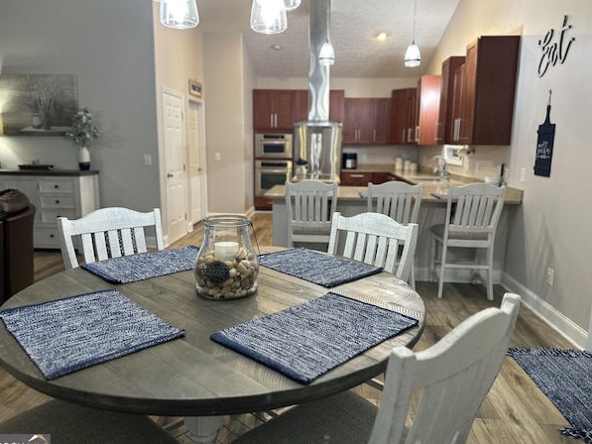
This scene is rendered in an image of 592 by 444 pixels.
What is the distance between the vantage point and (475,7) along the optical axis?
16.7 ft

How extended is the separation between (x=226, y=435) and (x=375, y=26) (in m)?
6.03

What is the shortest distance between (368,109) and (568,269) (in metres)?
5.46

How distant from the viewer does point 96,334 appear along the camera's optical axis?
3.71 ft

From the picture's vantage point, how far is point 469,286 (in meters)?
4.04

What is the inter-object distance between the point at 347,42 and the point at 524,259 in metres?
4.55

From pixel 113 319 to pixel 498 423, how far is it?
1.81 m

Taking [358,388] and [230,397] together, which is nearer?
[230,397]

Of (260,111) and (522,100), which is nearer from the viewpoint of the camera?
(522,100)

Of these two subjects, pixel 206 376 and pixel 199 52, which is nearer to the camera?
pixel 206 376

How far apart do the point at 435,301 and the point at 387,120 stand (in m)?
4.97

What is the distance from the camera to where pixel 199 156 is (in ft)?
22.5

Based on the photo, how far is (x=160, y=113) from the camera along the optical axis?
513 centimetres

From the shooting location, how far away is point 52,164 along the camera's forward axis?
5.34m

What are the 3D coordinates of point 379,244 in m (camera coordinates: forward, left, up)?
(2.00, -0.38, -0.10)

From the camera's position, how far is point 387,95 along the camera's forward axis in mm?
8058

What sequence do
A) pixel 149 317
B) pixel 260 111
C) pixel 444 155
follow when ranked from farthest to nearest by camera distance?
pixel 260 111, pixel 444 155, pixel 149 317

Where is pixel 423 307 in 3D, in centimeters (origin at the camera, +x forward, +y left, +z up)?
(138, -41, -27)

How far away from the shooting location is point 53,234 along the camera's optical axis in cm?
506

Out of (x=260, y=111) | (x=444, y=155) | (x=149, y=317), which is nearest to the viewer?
(x=149, y=317)

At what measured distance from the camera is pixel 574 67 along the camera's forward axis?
299cm

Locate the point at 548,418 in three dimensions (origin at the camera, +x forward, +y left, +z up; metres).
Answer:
(2.09, -1.21, -0.95)

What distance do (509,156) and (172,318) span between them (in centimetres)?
377
